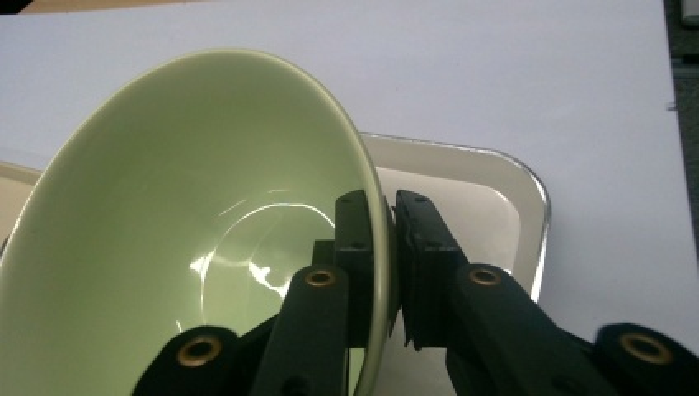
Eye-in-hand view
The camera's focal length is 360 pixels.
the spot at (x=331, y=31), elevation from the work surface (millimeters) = 0
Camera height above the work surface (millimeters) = 154
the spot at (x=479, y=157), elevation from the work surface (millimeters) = 16
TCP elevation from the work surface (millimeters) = 57
